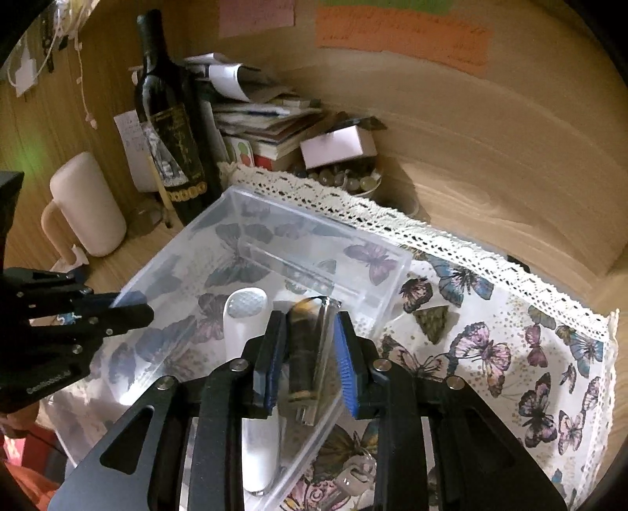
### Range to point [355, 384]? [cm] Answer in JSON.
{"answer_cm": 7.1}

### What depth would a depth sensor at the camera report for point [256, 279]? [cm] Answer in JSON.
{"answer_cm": 23.4}

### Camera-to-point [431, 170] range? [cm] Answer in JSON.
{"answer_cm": 26.9}

